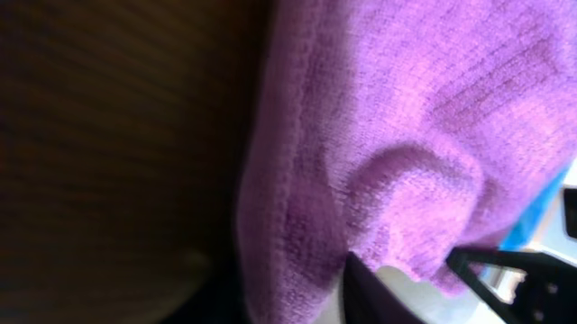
Next: the cloth seen at x=407, y=117 or pixel x=441, y=286, which is closer to the camera? Answer: Looks like the cloth seen at x=407, y=117.
Can you tell how far pixel x=79, y=290 is from the camera? Answer: Around 0.065 m.
Range to pixel x=209, y=212? Answer: Around 0.082 m.
Which object has the greater depth, pixel x=100, y=174 or pixel x=488, y=267? Answer: Pixel x=488, y=267, by depth.
What depth does the camera see pixel x=437, y=180 at? Answer: Around 0.138 m.
what is distance of pixel x=37, y=228 to the camera Answer: Depth: 0.056 m.
